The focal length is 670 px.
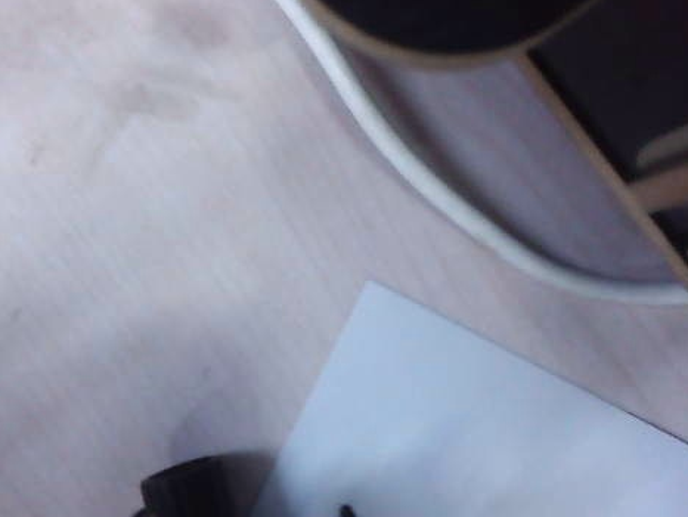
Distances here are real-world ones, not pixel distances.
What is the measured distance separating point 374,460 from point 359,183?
5.5cm

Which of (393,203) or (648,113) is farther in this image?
(393,203)

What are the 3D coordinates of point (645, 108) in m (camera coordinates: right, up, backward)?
(0.036, 0.018, -0.083)

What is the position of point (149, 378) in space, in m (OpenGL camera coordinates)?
(-0.038, -0.024, -0.130)

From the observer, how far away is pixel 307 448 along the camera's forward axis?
131 mm

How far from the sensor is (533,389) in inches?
5.38

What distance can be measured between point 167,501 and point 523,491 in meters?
0.07

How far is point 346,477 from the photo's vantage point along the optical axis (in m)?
0.13

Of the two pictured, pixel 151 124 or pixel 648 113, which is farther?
pixel 151 124

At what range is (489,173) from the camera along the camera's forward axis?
139mm

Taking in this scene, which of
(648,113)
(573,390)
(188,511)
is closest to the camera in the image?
(648,113)

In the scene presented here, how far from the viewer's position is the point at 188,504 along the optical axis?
117mm

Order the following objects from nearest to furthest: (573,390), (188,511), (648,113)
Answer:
(648,113), (188,511), (573,390)

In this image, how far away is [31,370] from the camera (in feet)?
0.42

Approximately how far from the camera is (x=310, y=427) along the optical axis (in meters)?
0.13

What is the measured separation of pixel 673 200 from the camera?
9.0cm

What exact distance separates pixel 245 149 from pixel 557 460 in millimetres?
88

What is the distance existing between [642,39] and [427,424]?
83mm

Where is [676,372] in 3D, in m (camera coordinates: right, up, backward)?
(0.067, -0.023, -0.139)

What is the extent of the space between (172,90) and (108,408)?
0.07 meters

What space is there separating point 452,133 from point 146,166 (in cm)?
6.3

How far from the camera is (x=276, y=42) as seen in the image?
0.14m

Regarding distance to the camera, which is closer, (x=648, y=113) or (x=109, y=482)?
(x=648, y=113)
